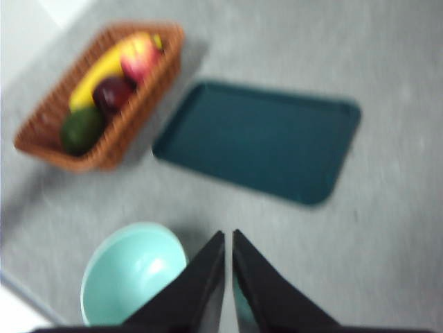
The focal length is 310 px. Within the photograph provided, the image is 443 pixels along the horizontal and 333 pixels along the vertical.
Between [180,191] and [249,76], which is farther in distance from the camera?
[249,76]

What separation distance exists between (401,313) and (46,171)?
53.6 centimetres

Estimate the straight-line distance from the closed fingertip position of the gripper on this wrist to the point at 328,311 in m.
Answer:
0.236

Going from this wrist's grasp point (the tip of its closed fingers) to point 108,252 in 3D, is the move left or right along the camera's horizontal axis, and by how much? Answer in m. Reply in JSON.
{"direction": "left", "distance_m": 0.136}

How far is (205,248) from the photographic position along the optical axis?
0.344 feet

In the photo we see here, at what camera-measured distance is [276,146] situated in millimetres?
415

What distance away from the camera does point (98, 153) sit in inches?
16.71

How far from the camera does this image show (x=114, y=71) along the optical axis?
20.92 inches

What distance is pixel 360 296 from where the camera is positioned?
11.97 inches

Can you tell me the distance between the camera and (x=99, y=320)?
0.333 m

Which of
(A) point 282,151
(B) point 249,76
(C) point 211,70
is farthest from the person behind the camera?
(C) point 211,70

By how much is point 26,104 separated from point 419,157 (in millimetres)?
707

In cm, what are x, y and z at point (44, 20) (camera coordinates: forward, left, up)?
(73.5, 42.9, 34.1)

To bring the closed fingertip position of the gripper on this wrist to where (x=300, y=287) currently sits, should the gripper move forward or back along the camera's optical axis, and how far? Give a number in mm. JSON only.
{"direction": "forward", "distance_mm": 201}

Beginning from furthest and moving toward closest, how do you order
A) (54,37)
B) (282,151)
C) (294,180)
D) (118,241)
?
(54,37) > (282,151) > (294,180) > (118,241)

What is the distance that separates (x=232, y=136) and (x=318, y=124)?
118mm

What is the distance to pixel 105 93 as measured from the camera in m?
0.486

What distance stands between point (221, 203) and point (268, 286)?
0.320 m

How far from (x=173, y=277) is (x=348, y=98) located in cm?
32.4

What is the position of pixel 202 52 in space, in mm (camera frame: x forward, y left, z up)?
(568, 45, 205)

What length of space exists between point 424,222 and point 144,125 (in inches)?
16.04

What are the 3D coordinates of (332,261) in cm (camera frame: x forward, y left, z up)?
(32.7, -11.0, -10.0)

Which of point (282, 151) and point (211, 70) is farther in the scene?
point (211, 70)

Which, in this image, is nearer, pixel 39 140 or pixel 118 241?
pixel 118 241

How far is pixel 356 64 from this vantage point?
0.449 m

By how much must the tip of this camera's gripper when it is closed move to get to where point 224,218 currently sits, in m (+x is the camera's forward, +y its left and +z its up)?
(0.265, 0.004, -0.036)

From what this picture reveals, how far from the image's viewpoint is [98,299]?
0.346m
